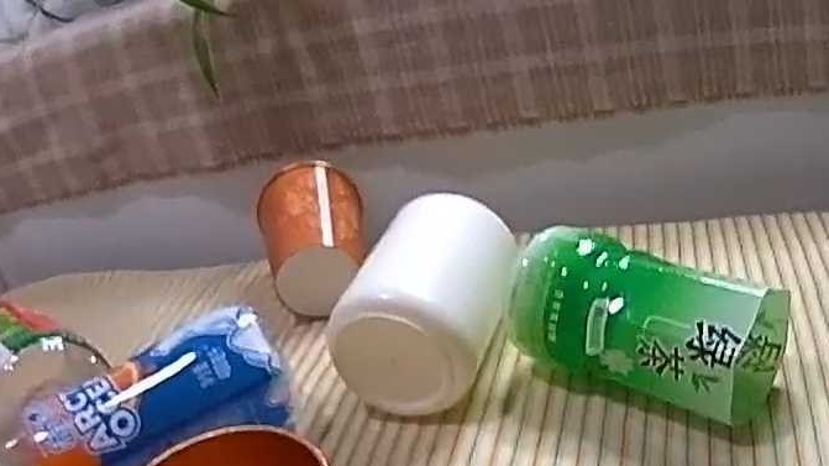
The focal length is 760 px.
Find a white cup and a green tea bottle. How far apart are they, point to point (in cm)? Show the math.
White cup: at (409, 333), depth ≈ 32.0 cm
Green tea bottle: at (677, 333), depth ≈ 29.4 cm
Offset across the image ≈ 10.8 cm
Depth offset = 32.0 − 29.4 = 2.6 cm
Total distance = √(offset across the image² + depth offset²) = √(10.8² + 2.6²) = 11.1 cm
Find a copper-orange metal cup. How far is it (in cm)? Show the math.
Location: (307, 210)
Edges: (266, 248), (362, 229)
Span in the image = √((362 − 266)² + (248 − 229)²) = 98 px
Actual span ≈ 5.8 cm
Depth = focal length × actual span ÷ span in the image = 760 × 5.8 ÷ 98 = 45.0 cm
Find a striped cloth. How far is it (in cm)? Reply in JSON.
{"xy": [567, 10], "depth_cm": 45.1}
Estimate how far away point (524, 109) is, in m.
0.489
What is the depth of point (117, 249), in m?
0.590
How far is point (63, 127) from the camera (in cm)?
53.4
